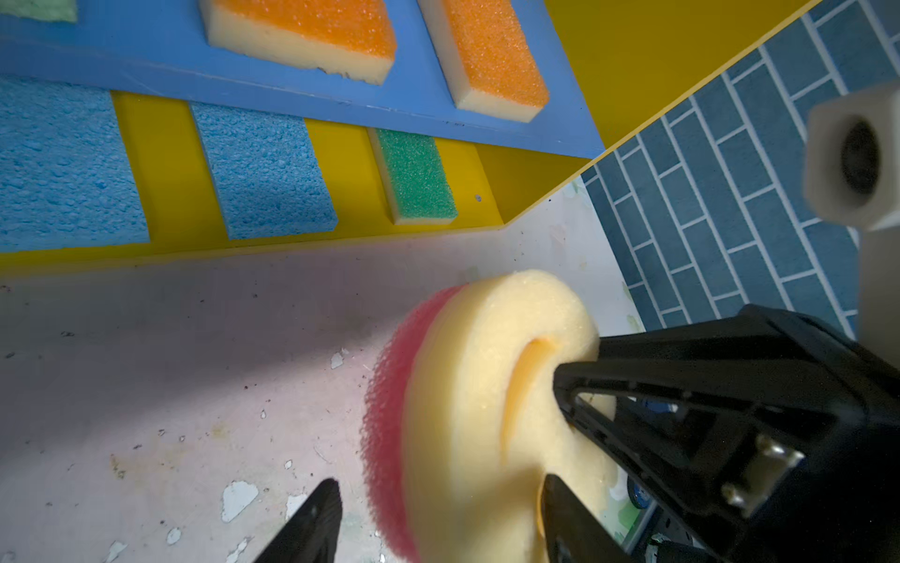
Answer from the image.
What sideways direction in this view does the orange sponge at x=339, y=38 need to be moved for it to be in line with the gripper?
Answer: right
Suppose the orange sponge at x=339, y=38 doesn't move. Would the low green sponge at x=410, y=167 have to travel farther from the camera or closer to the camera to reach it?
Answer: closer
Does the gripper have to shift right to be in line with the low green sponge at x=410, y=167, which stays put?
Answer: no
